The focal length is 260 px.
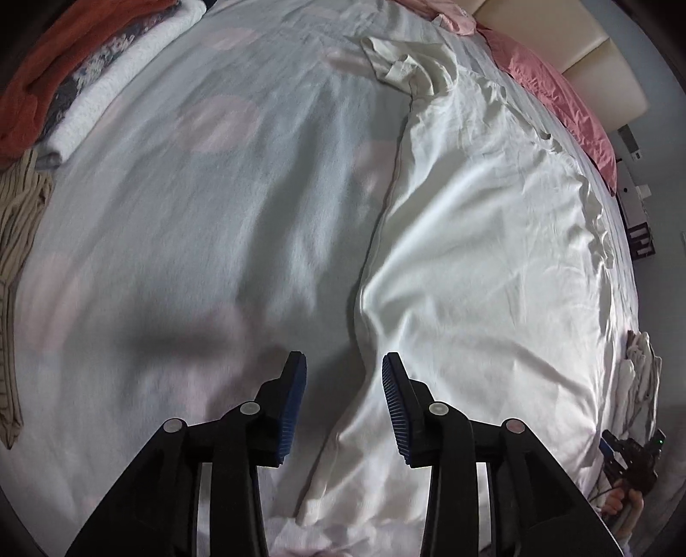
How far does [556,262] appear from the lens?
24.3cm

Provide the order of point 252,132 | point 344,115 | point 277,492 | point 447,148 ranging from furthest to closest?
point 447,148, point 344,115, point 252,132, point 277,492

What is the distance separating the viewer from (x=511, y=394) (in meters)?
0.182

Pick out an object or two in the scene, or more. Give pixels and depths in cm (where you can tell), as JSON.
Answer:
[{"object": "striped garment", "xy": [17, 257]}, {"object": "white garment", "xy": [472, 279], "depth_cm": 18.6}]

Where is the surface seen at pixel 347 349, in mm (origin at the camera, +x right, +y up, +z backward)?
(2, -34, -146)

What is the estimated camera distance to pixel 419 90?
0.690 ft

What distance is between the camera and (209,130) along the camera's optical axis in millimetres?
141

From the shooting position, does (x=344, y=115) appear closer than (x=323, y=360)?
No

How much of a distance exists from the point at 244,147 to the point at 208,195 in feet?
0.139

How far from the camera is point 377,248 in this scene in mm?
163

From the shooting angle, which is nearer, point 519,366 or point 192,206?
point 192,206

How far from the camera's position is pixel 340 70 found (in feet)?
0.626

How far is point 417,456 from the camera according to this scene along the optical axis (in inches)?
2.59

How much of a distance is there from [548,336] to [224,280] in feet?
0.975

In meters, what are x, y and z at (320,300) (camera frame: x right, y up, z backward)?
(-0.013, -0.005, -0.146)

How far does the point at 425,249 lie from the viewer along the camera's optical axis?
0.577ft

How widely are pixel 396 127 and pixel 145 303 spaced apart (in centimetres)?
22.8

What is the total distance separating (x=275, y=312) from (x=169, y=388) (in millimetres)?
74
